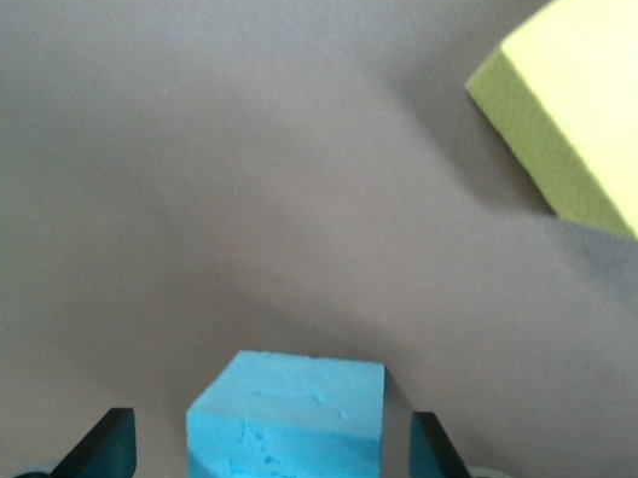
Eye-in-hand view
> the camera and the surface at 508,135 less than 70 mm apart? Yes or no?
no
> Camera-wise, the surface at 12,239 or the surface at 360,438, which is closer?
the surface at 360,438
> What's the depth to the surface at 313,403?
154 mm
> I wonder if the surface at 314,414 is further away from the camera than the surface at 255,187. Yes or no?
no
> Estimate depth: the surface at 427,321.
185 mm
